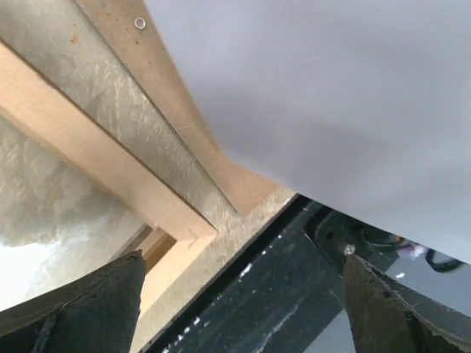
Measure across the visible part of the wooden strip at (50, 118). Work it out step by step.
Physical span ≈ 1.8 cm
Endpoints: (34, 138), (67, 99)
Span in pixels = √((67 − 34)² + (138 − 99)²) = 51 px
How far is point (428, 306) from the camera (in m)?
0.09
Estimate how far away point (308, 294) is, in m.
0.27
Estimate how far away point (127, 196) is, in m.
0.15
